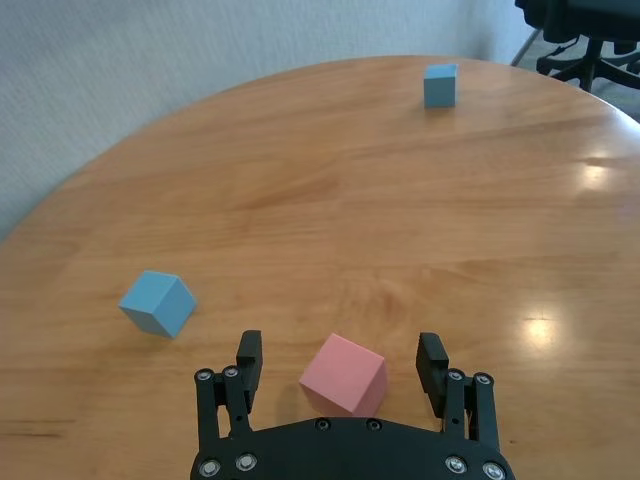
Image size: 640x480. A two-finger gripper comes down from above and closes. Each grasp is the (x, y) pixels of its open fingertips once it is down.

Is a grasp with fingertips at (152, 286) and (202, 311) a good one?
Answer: Yes

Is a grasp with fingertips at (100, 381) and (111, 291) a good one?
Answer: No

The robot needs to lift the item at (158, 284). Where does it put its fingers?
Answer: [[130, 364], [172, 268]]

